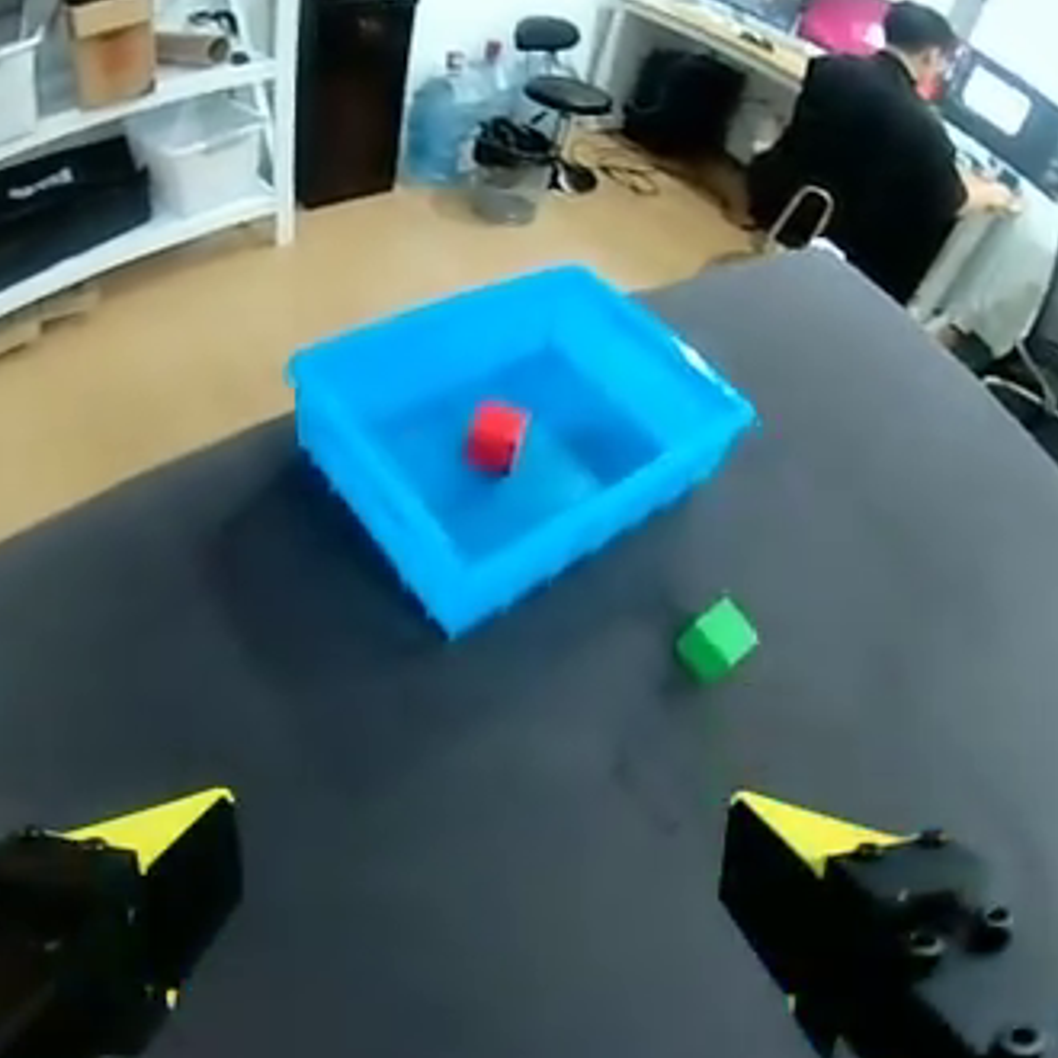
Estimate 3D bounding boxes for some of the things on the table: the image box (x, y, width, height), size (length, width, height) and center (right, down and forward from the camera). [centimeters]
green cube: [676, 596, 84, 87], [3.3, 3.1, 2.8], [10.1, 6.4, 35.8] cm
blue plastic bin: [289, 266, 464, 372], [23.9, 18.3, 7.2], [0.1, -5.9, 39.2] cm

